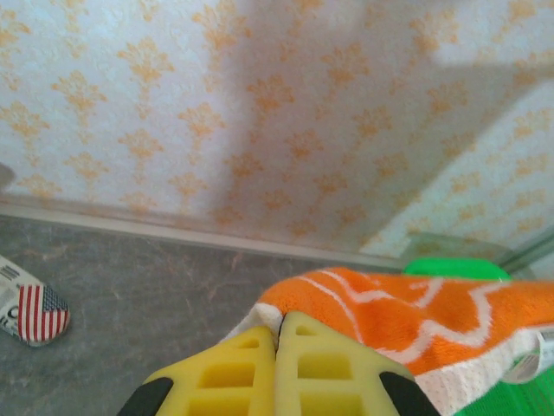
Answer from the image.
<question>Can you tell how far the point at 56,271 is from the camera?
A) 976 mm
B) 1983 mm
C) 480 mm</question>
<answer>C)</answer>
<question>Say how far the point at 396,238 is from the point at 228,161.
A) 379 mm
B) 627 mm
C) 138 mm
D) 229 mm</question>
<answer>A)</answer>
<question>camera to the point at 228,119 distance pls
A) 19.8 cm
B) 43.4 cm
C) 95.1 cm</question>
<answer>B)</answer>
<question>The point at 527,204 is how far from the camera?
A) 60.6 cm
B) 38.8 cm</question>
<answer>A)</answer>
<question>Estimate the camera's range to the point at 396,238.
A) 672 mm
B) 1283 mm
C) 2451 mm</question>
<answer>A)</answer>
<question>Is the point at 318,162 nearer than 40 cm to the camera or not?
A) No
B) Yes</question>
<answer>A)</answer>
